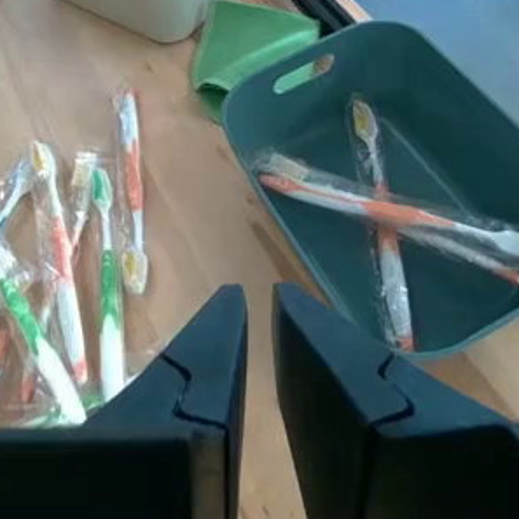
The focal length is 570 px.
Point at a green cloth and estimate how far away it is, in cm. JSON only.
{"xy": [254, 34], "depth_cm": 46.9}
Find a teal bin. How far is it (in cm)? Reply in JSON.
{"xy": [467, 163], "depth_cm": 36.4}
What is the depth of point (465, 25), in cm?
154.8
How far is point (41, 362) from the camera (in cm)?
34.8
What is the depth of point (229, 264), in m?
0.39
